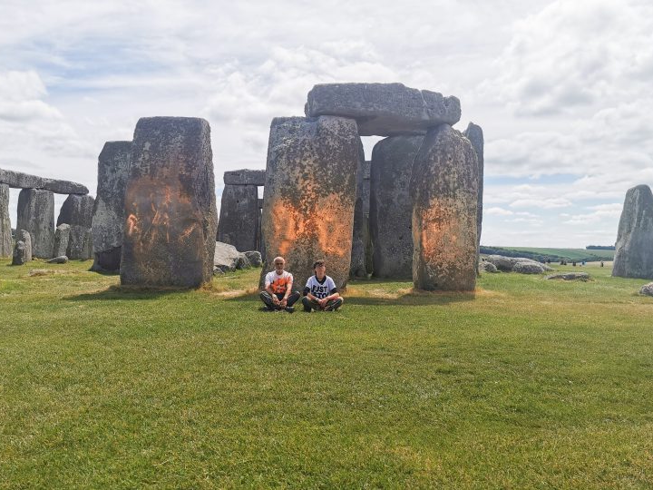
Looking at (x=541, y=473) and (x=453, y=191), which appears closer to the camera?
(x=541, y=473)

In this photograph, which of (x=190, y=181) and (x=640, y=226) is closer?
(x=190, y=181)

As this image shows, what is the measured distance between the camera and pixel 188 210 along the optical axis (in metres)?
11.3

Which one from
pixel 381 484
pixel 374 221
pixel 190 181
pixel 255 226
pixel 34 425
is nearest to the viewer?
pixel 381 484

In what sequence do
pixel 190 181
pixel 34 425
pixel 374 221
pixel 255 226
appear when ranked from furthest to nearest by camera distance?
pixel 255 226
pixel 374 221
pixel 190 181
pixel 34 425

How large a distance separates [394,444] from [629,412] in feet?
6.44

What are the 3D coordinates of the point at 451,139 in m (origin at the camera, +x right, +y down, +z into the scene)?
(2.51, -2.13, 11.89)

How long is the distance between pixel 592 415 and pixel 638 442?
50cm

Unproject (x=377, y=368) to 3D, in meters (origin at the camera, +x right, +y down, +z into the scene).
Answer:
(0.46, 1.11, 5.30)

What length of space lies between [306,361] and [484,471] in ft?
7.58

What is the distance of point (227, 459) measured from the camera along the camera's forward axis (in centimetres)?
348

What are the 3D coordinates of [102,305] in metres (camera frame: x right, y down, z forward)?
(-3.37, 0.91, 8.89)

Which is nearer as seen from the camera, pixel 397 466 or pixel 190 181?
pixel 397 466

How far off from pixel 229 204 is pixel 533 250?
183 feet

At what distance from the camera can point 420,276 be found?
38.6ft

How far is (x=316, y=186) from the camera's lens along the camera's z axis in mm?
10937

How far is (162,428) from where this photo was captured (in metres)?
3.87

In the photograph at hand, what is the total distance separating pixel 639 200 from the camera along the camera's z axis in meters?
19.7

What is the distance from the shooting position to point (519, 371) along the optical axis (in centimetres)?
535

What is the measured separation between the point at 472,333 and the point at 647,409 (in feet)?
8.51

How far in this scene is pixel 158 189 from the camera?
11.4 meters

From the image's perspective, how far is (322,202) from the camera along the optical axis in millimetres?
10953

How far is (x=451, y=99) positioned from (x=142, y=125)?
20.5 feet
